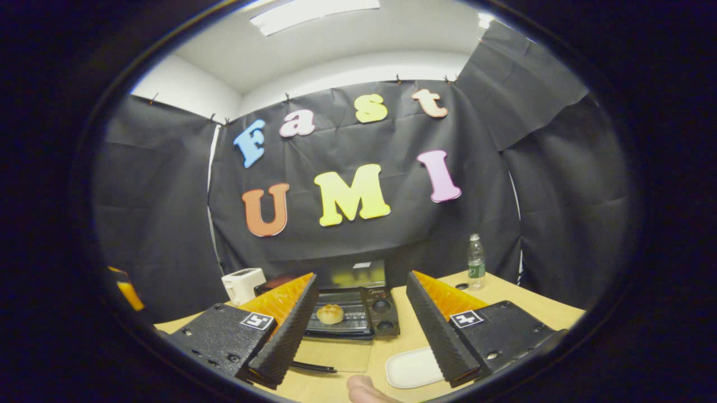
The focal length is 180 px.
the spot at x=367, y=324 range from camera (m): 0.331
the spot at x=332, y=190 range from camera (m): 0.905
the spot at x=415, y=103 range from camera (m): 0.923
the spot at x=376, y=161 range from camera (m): 0.913
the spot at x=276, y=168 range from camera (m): 0.932
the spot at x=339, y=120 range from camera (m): 0.966
